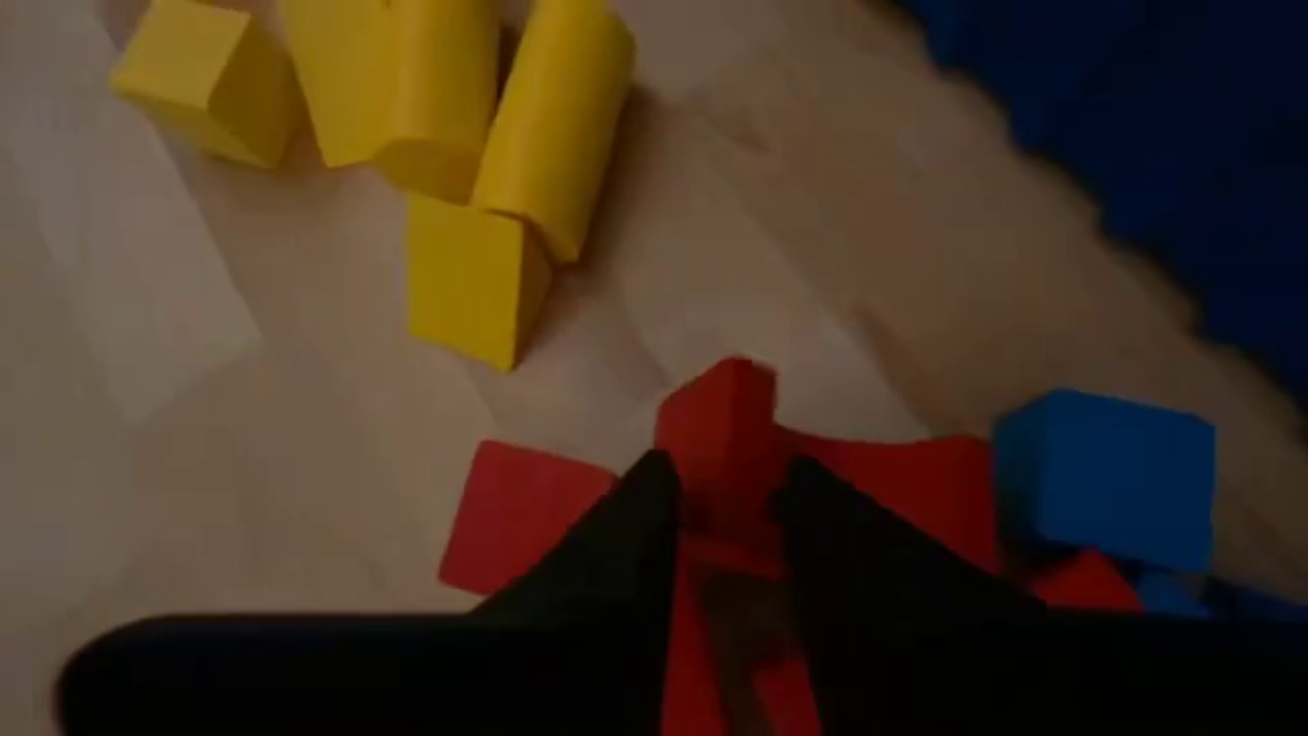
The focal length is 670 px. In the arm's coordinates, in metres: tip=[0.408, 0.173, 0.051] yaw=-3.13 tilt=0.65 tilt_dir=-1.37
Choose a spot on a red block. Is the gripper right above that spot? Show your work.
Red block: pixel (534, 489)
Spot straight below the gripper: (723, 484)
Error right in the image ≈ -0.039 m
Error up in the image ≈ 0.001 m
Image right, in the arm's axes = (cos(yaw), sin(yaw)) = (cos(-3.13), sin(-3.13)) = (-1.000, -0.012)
Image up, in the arm's axes = (-sin(yaw), cos(yaw)) = (0.012, -1.000)
Move = error right · image right + error up · image up = -0.039 · (-1.000, -0.012) + 0.001 · (0.012, -1.000) = (0.039, -0.001) m
Target = tip + move = (0.408, 0.173) + (0.039, -0.001) = (0.447, 0.172) m
Distance to move = √(0.039² + (-0.001)²) = 0.039 m
Lined up (within 0.02 m)? 0.039 ≥ 0.02, so no
